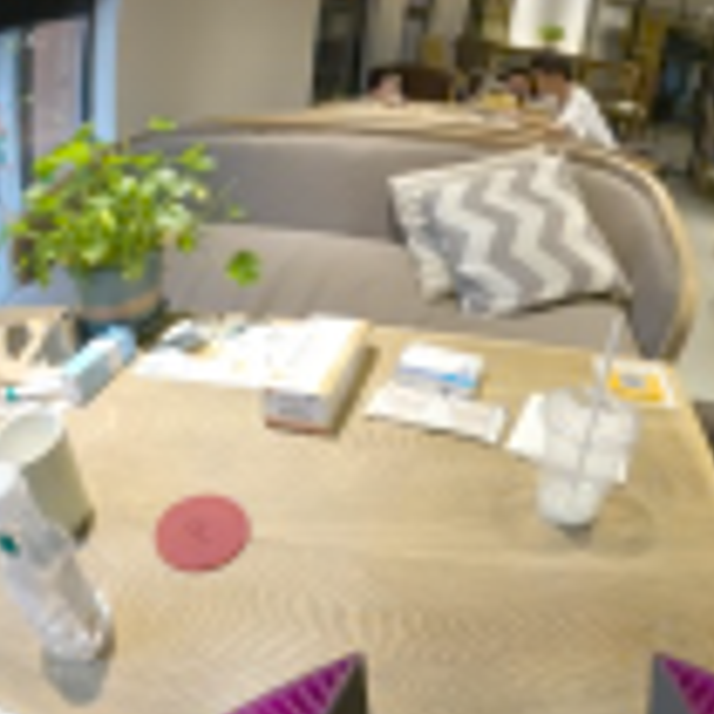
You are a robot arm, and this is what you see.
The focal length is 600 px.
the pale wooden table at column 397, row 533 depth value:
496 mm
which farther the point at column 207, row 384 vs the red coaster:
The point at column 207, row 384
